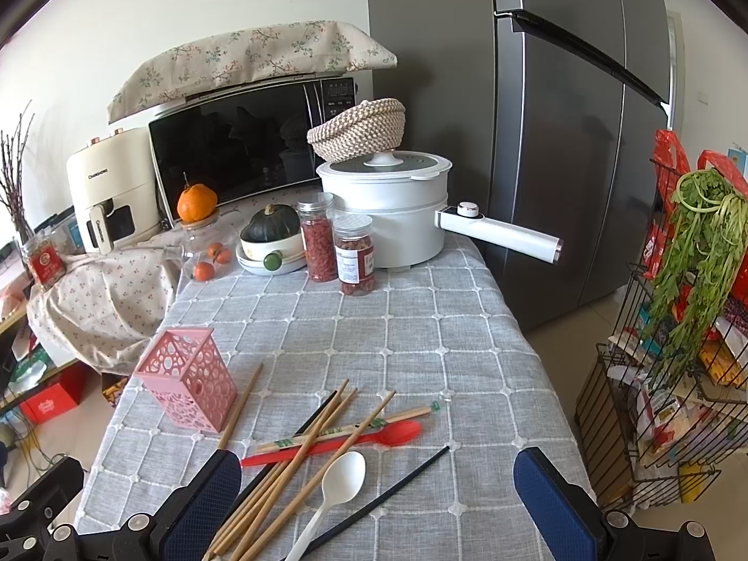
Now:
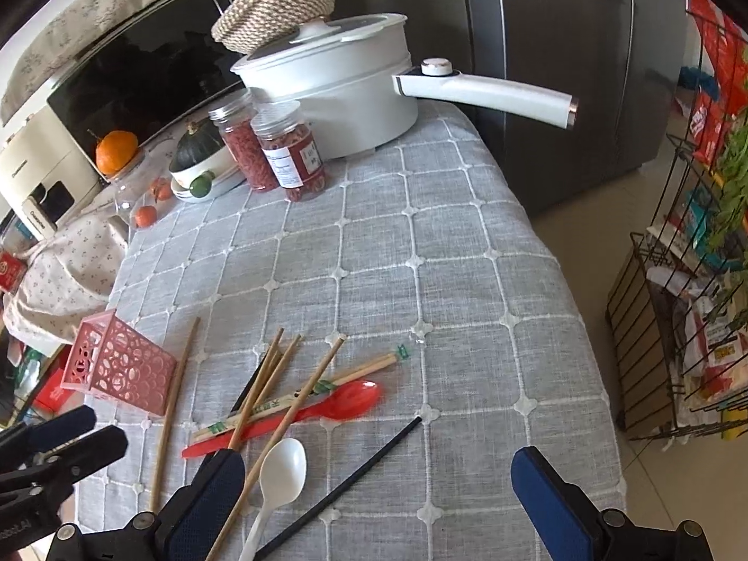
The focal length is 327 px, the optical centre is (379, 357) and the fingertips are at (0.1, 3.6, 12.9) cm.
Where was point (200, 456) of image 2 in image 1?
[259, 465]
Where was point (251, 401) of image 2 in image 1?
[318, 427]
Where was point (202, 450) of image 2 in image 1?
[263, 460]
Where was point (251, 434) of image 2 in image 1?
[315, 450]
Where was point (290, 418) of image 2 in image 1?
[352, 441]
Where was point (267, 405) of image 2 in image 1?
[331, 431]
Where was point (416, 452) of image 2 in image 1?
[446, 470]
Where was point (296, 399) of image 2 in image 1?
[357, 429]
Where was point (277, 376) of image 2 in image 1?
[338, 413]
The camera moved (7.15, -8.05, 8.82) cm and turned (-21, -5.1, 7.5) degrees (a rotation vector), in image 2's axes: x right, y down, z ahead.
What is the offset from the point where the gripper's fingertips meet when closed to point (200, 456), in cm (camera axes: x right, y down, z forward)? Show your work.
Same point in image 1: (259, 465)
Lens distortion: too large to triangulate
Depth: about 24.9 cm
Right of the camera: about -15.9 cm
Down from the camera: about 8.7 cm
From the fingertips = (right, down, depth) - fingertips = (-15.9, 8.7, 24.9) - (0.1, 3.6, 12.9) = (-16.0, 5.1, 12.0) cm
Would the fingertips close on that exact spot? no
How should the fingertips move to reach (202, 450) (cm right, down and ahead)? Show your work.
Same point in image 1: (263, 460)
Lens distortion: too large to triangulate
Depth: about 24.4 cm
Right of the camera: about -15.3 cm
Down from the camera: about 7.9 cm
From the fingertips = (right, down, depth) - fingertips = (-15.3, 7.9, 24.4) - (0.1, 3.6, 12.9) = (-15.4, 4.3, 11.5) cm
Would the fingertips close on that exact spot? no
